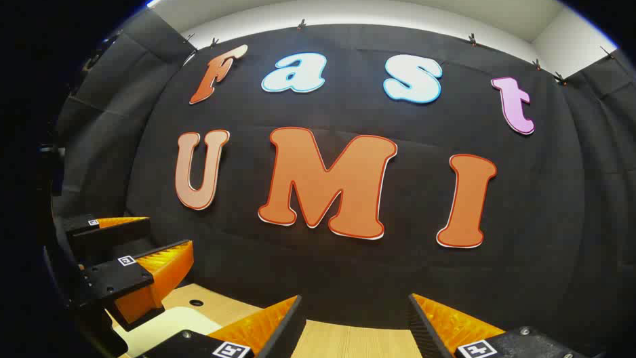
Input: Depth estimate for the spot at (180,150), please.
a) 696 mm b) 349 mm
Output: a
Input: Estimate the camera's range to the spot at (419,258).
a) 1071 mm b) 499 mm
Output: b
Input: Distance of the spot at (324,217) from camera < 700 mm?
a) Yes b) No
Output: a
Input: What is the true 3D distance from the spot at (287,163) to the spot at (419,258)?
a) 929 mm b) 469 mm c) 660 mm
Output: b
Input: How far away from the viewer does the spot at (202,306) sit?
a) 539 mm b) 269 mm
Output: a
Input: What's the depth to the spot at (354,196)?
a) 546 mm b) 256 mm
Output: a
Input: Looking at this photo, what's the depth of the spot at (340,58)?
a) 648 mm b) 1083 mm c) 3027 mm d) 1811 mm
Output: a
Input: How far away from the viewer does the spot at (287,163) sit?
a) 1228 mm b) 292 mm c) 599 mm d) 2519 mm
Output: c
